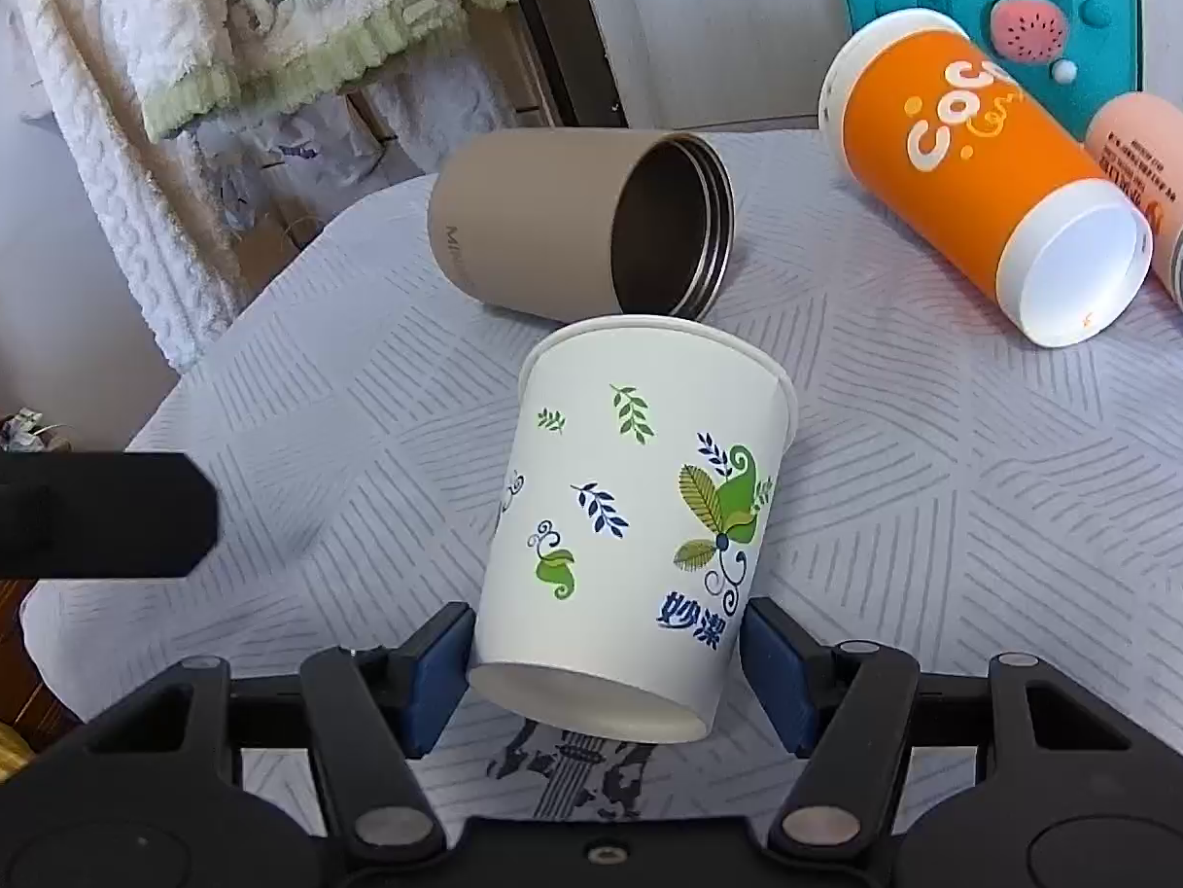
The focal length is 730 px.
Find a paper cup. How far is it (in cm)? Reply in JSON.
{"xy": [636, 525], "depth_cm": 12.2}
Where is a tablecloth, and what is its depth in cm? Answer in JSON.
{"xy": [1083, 515], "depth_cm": 16.2}
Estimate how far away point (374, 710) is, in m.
0.079
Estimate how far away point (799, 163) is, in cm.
33.7
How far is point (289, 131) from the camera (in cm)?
107.2
